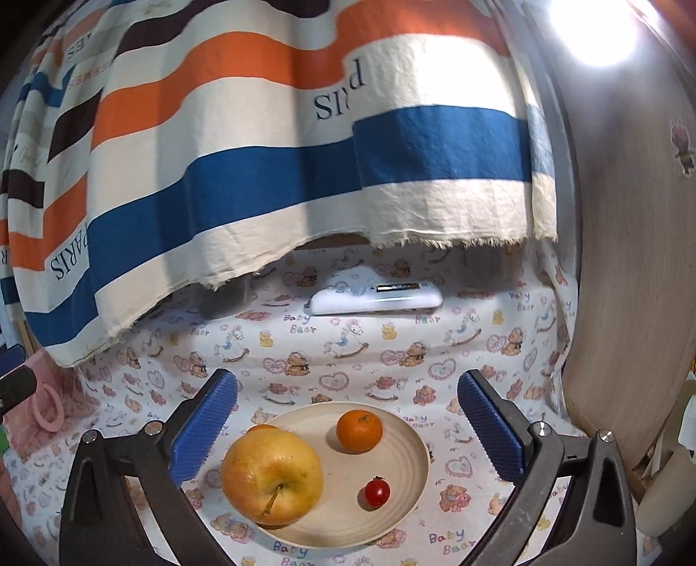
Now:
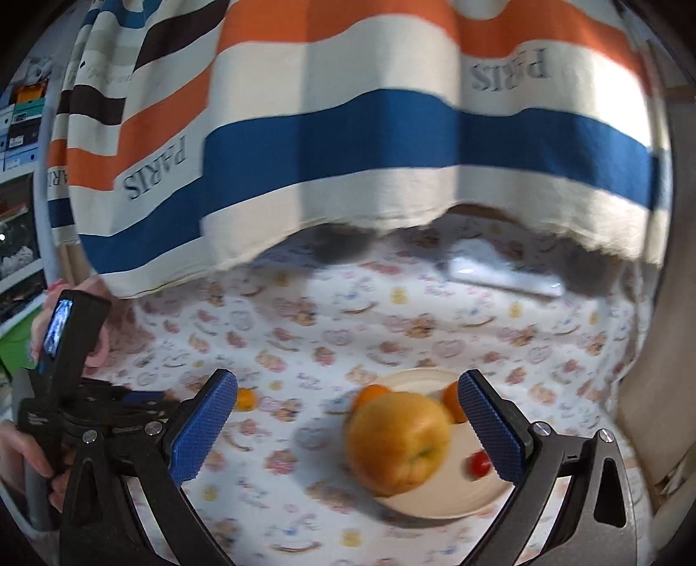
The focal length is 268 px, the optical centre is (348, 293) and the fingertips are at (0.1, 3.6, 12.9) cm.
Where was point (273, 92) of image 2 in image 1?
[131, 179]
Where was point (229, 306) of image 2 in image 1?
[144, 367]
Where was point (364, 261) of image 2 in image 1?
[242, 311]
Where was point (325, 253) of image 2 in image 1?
[204, 310]
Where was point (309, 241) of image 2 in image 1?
[194, 301]
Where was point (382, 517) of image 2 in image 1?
[276, 547]
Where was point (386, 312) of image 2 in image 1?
[260, 356]
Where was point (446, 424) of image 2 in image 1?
[312, 456]
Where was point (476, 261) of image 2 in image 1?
[336, 291]
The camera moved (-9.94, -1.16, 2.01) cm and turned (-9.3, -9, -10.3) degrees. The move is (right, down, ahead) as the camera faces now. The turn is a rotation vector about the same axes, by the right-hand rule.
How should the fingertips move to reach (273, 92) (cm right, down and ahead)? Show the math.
In image 1: (131, 179)
Lens distortion: too large to triangulate
Depth by eye ≈ 16.8 cm
Right of the camera ≈ -6.1 cm
Down from the camera ≈ -16.5 cm
From the fingertips = (right, down, depth) − fingertips = (-6.1, -16.5, 16.8) − (0.1, 3.6, 12.9) = (-6.2, -20.1, 3.9) cm
Between the fingers? no
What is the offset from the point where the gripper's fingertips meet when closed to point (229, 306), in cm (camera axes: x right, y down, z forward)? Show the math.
In image 1: (144, 367)
Lens distortion: too large to triangulate
Depth by eye ≈ 33.0 cm
Right of the camera ≈ -15.7 cm
Down from the camera ≈ 1.7 cm
From the fingertips = (right, down, depth) − fingertips = (-15.7, 1.7, 33.0) − (0.1, 3.6, 12.9) = (-15.8, -1.9, 20.1) cm
Between the fingers? no
